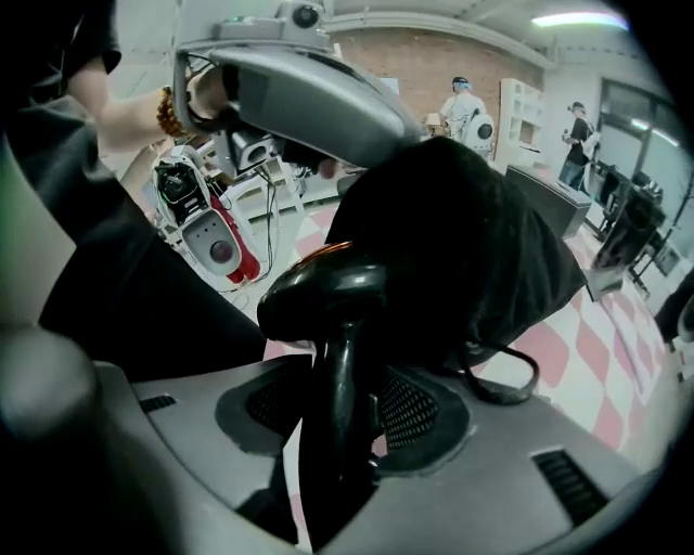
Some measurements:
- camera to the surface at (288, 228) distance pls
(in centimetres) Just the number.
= 213.4
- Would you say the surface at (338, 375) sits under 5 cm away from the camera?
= No
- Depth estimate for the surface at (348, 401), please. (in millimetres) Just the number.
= 73
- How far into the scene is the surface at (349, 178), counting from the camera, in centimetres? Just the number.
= 162.5
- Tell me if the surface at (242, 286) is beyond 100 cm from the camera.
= Yes
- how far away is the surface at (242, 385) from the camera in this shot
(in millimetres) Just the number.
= 51
